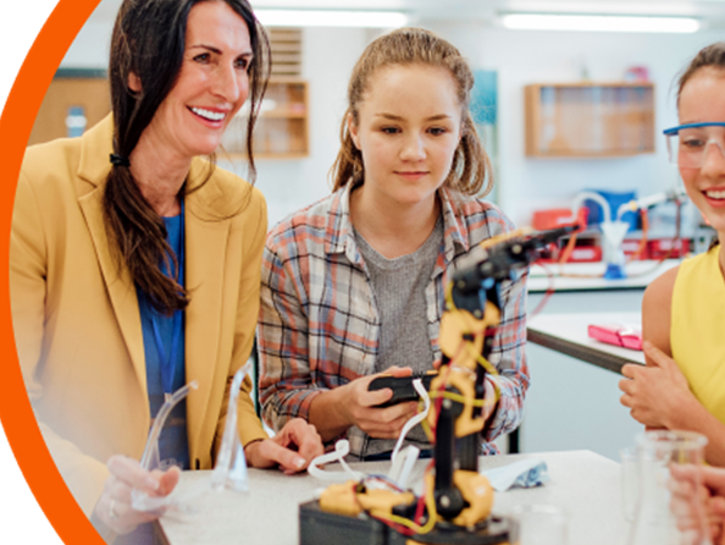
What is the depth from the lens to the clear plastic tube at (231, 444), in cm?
126.7
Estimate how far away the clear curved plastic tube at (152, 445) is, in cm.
125.6
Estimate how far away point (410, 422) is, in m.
1.28
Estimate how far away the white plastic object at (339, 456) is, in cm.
131.6
